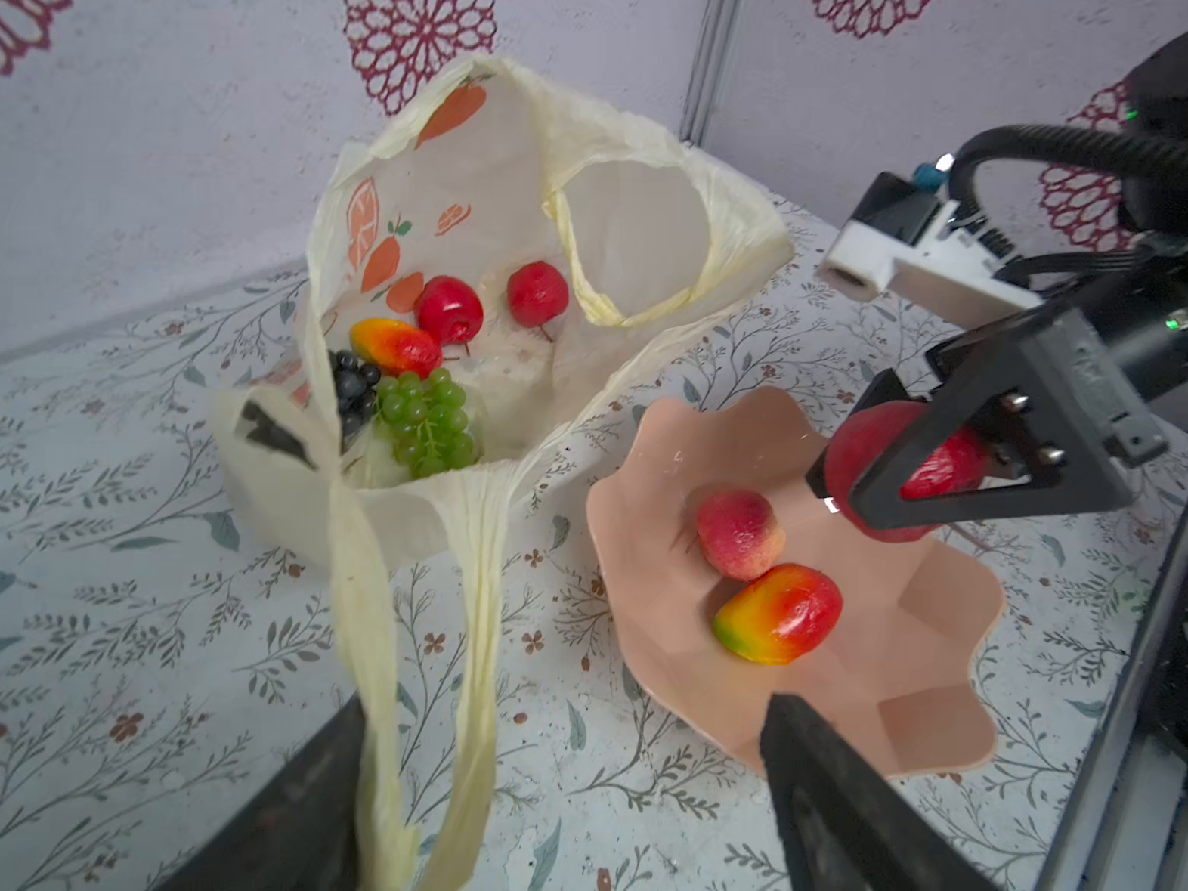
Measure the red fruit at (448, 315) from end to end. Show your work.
Actual size ≈ 5.1 cm
Edges: (435, 336), (467, 285)
Size in the image = √((467 − 435)² + (336 − 285)²) = 60 px
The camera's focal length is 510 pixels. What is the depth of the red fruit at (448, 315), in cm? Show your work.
Distance from the camera = focal length × actual size / size in the image = 510 × 5.1 / 60 = 43.4 cm
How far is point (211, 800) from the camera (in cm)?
26.5
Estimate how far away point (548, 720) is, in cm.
30.1
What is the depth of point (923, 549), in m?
0.34
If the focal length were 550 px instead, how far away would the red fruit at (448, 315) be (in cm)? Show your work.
Distance from the camera = focal length × actual size / size in the image = 550 × 5.1 / 60 = 46.8 cm
